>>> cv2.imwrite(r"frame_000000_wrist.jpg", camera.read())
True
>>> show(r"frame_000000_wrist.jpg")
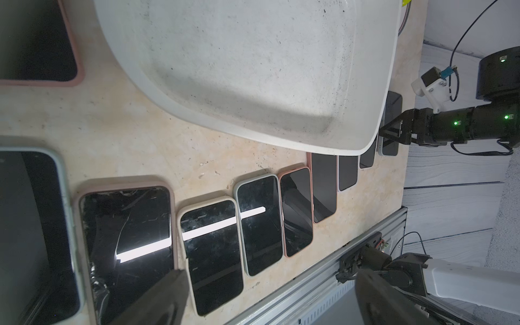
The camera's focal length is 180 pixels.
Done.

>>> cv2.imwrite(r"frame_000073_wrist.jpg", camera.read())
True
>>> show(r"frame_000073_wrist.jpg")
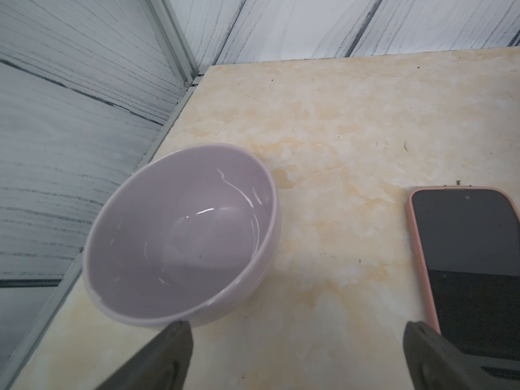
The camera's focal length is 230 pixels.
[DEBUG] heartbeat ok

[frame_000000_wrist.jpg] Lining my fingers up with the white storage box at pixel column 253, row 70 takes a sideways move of 16 mm to the left.
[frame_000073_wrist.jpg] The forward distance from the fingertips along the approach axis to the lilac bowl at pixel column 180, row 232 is 94 mm.
